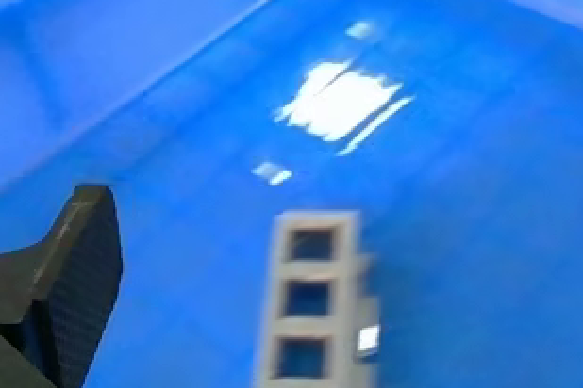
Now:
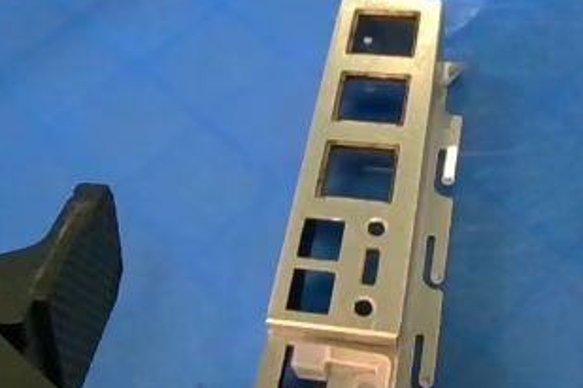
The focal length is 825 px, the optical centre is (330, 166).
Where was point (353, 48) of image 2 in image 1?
[290, 257]
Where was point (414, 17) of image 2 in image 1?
[337, 228]
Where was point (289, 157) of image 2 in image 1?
[244, 338]
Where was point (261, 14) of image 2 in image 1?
[212, 217]
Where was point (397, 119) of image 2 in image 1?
[327, 314]
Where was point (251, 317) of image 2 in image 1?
out of view
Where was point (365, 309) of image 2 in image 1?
out of view
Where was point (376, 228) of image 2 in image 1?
out of view
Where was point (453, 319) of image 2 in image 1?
out of view
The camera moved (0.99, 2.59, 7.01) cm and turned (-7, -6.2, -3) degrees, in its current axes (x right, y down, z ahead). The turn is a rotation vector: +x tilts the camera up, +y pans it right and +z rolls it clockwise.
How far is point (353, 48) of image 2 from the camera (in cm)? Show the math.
In image 1: (290, 257)
Lens distortion: small
With the camera's turn undone = (290, 257) rotated by (7, 6.2, 3) degrees = (377, 156)
Shift in y = 156 − 48 = 108 px
Pixels from centre = 156 − 166 = -10 px
Depth = (focal length × move down − pixels from centre × move ahead) ÷ shift = (825 × 2.59 − (-10) × 7.01) ÷ 108 = (2136.75 − (-70.1)) ÷ 108 = 2206.85 ÷ 108 = 20.4 cm
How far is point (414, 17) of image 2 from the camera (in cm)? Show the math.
In image 1: (337, 228)
Lens distortion: small
With the camera's turn undone = (337, 228) rotated by (7, 6.2, 3) degrees = (426, 130)
Shift in y = 130 − 17 = 113 px
Pixels from centre = 130 − 166 = -36 px
Depth = (focal length × move down − pixels from centre × move ahead) ÷ shift = (825 × 2.59 − (-36) × 7.01) ÷ 113 = (2136.75 − (-252.36)) ÷ 113 = 2389.11 ÷ 113 = 21.1 cm
